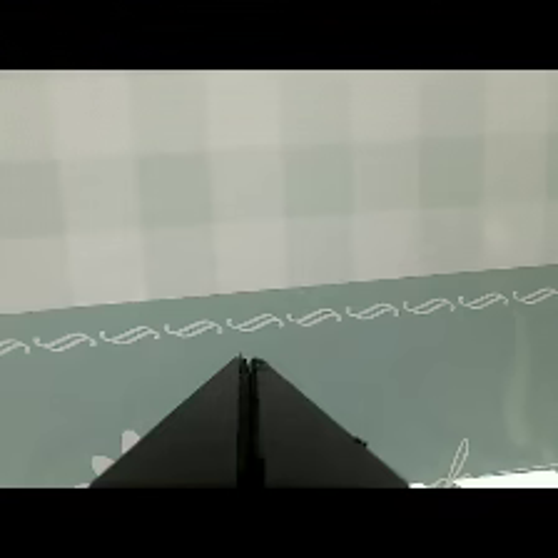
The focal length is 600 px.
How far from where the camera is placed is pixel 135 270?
0.325 m

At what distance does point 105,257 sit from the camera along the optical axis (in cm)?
32.1

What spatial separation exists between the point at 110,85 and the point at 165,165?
48 mm

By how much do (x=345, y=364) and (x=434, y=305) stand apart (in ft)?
0.211

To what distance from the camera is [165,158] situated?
317 millimetres

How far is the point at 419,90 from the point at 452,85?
1.9 cm

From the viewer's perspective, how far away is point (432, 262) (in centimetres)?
35.1

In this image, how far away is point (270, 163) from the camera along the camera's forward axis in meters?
0.326

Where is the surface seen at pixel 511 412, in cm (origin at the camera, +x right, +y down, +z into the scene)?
(15.9, 7.8, 37.8)

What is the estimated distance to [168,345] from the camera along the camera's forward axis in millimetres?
335

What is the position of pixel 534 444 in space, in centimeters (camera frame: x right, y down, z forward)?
(17.6, 10.0, 38.5)

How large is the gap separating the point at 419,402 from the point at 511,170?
0.148 m

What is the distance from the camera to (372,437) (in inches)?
14.37

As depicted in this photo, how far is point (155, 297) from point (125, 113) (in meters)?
0.099

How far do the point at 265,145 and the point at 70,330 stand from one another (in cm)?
14.5

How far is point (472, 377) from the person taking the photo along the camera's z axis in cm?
36.9

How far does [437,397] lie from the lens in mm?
368

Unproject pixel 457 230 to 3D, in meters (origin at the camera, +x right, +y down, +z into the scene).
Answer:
(0.115, -0.034, 0.350)
